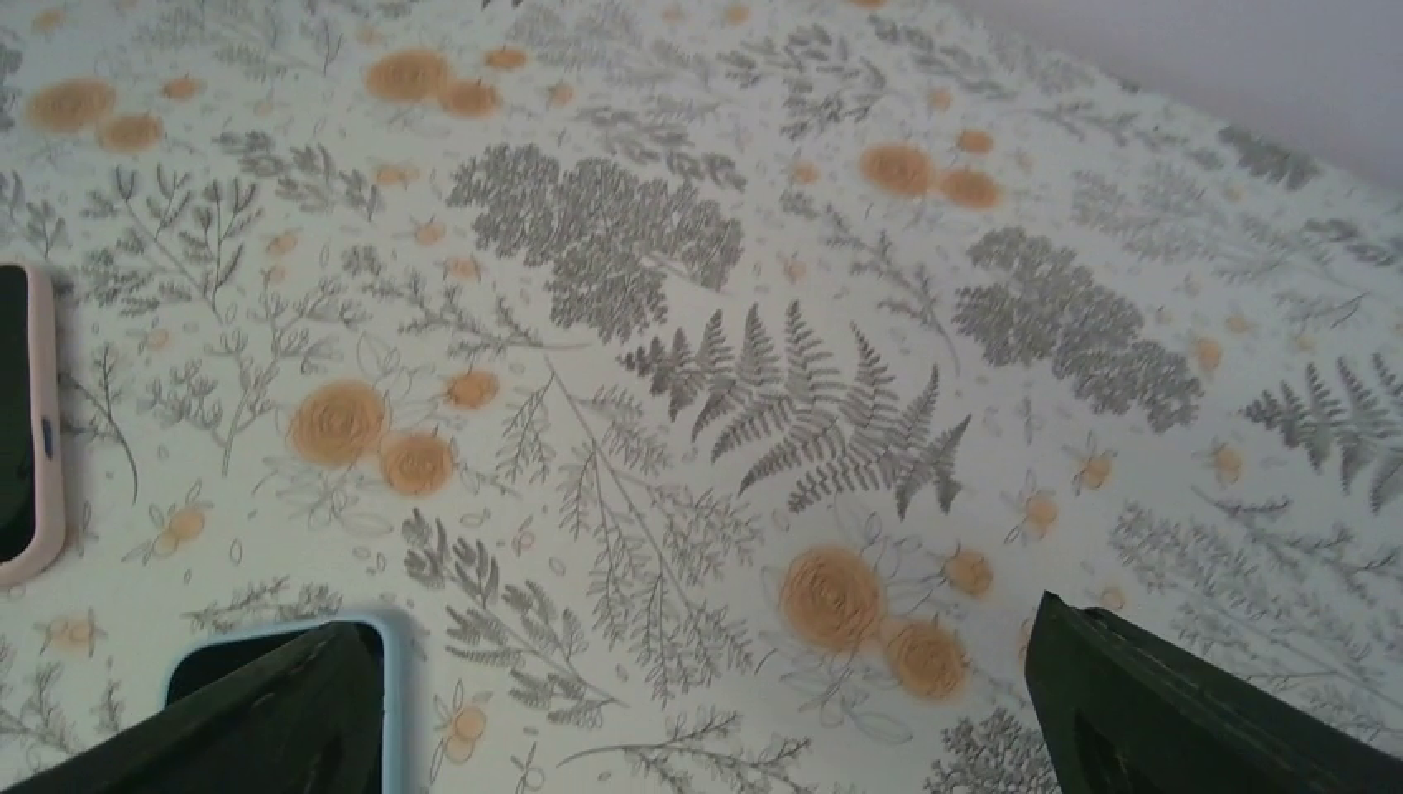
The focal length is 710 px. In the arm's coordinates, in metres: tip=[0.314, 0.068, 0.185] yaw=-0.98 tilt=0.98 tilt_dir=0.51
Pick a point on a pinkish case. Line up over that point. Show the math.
Pinkish case: pixel (48, 482)
Where the gripper would land: (671, 758)
Error right in the image ≈ -0.239 m
Error up in the image ≈ 0.088 m
Image right, in the arm's axes = (cos(yaw), sin(yaw)) = (cos(-0.98), sin(-0.98)) = (0.557, -0.830)
Image up, in the arm's axes = (-sin(yaw), cos(yaw)) = (0.830, 0.557)
Move = error right * image right + error up * image up = -0.239 * (0.557, -0.830) + 0.088 * (0.830, 0.557) = (-0.060, 0.247) m
Goal = tip + move = (0.314, 0.068) + (-0.060, 0.247) = (0.254, 0.315) m
Length of the move = sqrt((-0.060)^2 + 0.247^2) = 0.254 m
Lined up already (within 0.02 m)? 0.254 >= 0.02, so no
